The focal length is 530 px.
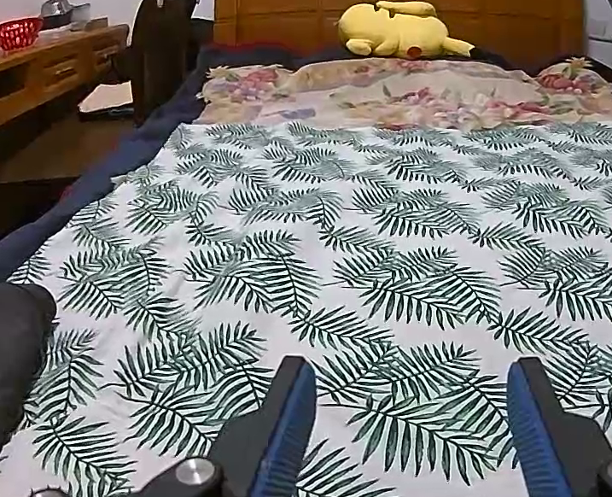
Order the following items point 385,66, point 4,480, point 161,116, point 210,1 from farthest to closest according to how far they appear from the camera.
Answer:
1. point 210,1
2. point 385,66
3. point 161,116
4. point 4,480

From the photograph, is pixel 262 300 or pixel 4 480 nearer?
pixel 4 480

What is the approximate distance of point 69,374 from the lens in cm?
47.7

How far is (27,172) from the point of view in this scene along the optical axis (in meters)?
1.32

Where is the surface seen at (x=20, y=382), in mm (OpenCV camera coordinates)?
(-280, 125, 441)

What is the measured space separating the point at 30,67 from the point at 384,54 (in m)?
1.18

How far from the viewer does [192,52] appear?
5.698 feet

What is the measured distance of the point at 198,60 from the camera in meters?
1.73

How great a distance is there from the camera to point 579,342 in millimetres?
477

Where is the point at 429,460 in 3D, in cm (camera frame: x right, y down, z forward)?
(8.8, 16.2, 36.8)

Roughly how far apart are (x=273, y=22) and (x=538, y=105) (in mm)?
1053

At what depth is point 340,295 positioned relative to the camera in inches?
23.08

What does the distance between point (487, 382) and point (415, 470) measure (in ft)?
0.41

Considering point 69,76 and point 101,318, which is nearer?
point 101,318

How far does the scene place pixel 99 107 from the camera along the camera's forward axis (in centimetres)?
160.2

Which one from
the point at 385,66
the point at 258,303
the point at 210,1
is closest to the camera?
the point at 258,303

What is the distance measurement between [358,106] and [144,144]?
1.975ft

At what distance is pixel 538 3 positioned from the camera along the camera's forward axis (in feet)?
5.75

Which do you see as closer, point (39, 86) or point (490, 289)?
point (490, 289)

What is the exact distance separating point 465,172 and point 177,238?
51.6 centimetres

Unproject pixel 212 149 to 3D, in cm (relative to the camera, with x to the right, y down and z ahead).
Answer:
(-19.9, -20.5, 108.2)

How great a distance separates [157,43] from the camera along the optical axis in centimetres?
136.6

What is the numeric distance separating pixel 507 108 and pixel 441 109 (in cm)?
19.6
